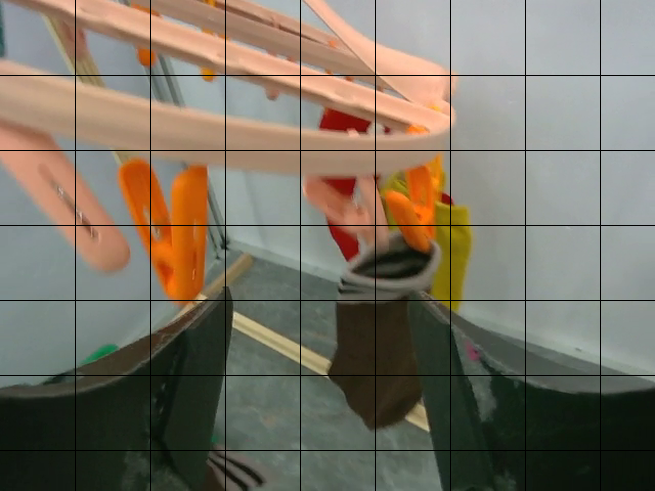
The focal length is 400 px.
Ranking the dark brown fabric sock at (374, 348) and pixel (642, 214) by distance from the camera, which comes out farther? pixel (642, 214)
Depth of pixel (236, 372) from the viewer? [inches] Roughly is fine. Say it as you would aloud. twenty-four inches
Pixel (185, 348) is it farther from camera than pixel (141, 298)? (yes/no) no
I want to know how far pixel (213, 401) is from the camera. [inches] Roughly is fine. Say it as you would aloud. five inches
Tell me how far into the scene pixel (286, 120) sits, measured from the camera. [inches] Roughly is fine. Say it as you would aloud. twenty-three inches
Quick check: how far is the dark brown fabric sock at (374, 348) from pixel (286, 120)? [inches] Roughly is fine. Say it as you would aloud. sixteen inches
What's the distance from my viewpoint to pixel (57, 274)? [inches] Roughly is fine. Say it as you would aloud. twenty-three inches
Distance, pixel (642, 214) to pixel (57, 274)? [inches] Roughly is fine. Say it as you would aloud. thirty inches
